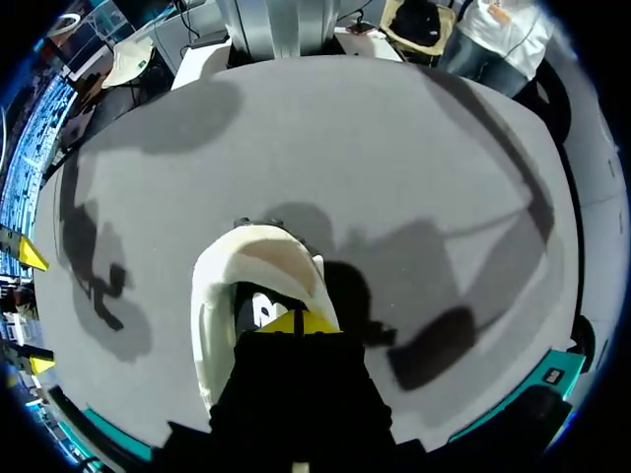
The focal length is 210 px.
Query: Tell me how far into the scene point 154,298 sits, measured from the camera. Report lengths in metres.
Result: 0.178 metres.
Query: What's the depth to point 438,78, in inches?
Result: 8.8 inches.
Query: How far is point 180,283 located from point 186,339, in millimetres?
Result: 61 millimetres.
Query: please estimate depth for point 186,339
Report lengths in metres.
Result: 0.173 metres.
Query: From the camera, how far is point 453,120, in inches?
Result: 8.3 inches.
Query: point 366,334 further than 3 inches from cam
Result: Yes.
